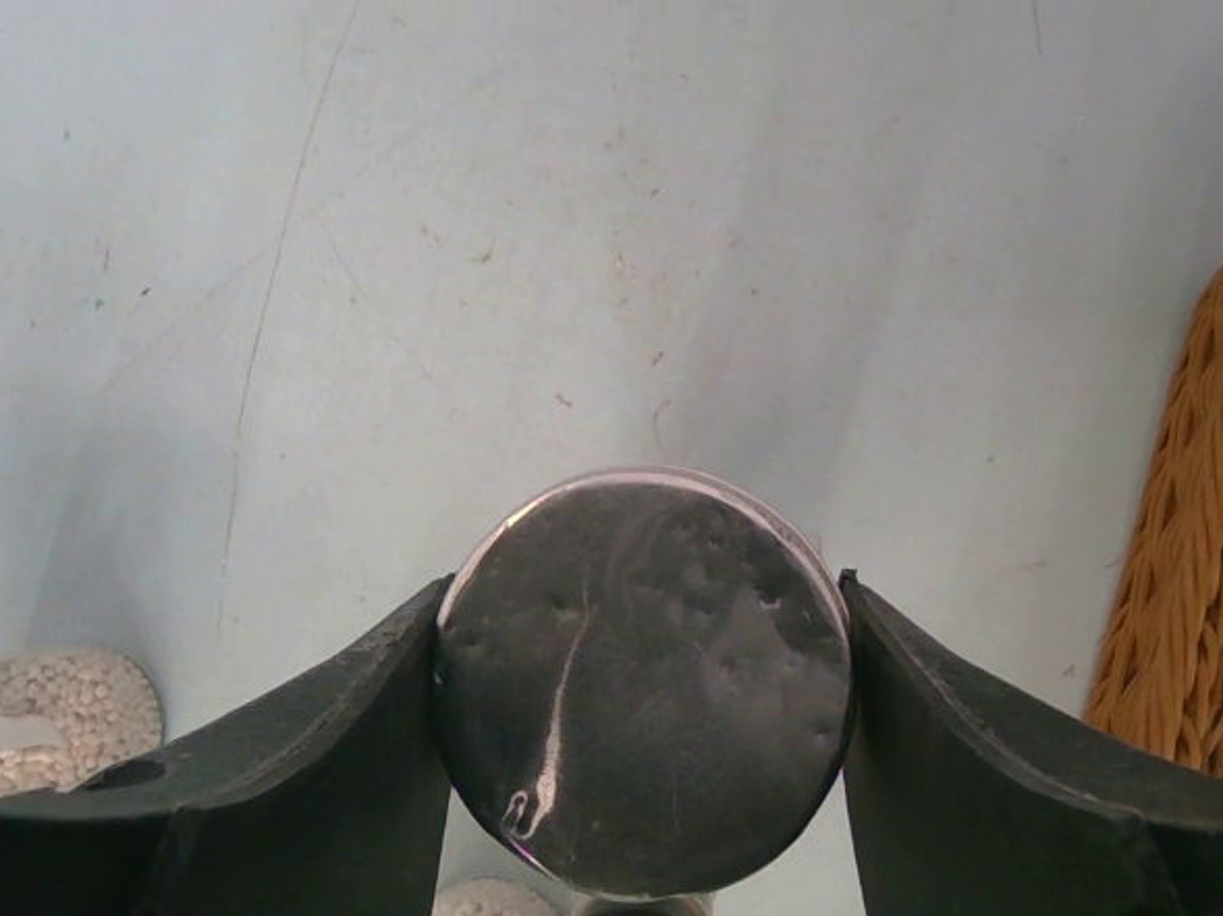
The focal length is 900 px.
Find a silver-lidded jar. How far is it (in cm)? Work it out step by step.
Location: (642, 676)
Edge pixels: (643, 470), (643, 898)
Apparent size = 898 − 470 = 428 px
Physical size ≈ 5.5 cm
Depth = focal length × physical size / apparent size = 900 × 5.5 / 428 = 11.6 cm
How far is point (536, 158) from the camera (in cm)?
33.4
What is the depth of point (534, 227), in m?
0.332
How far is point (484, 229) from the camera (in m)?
0.333
